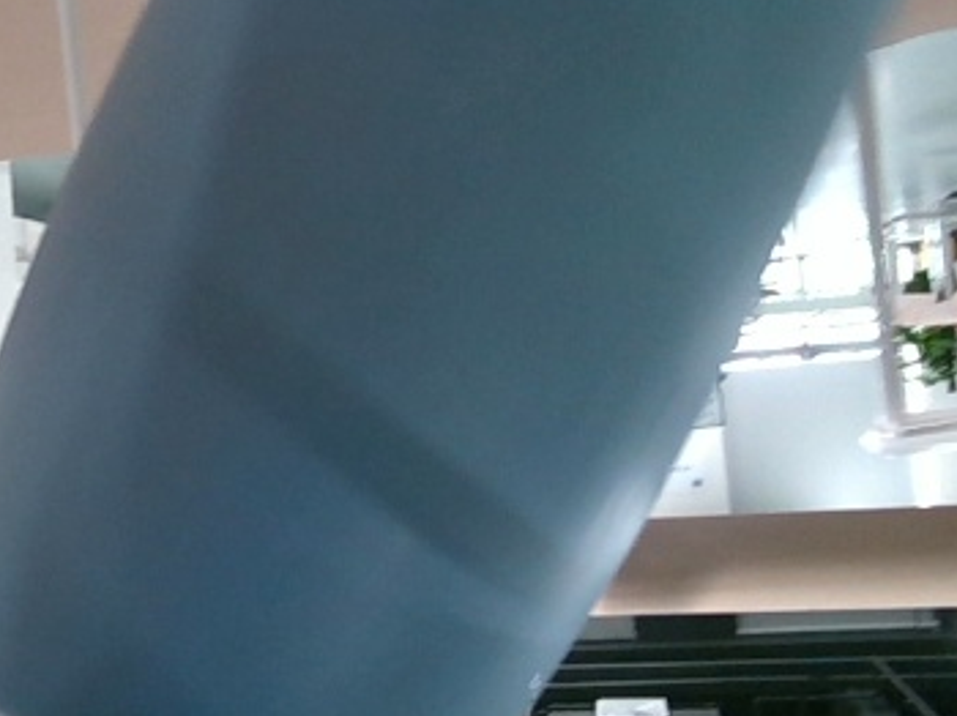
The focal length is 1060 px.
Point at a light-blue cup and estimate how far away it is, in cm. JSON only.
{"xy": [406, 323], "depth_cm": 9.3}
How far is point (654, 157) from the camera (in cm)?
9.3
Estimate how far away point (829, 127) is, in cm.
10.6
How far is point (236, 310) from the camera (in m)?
0.093
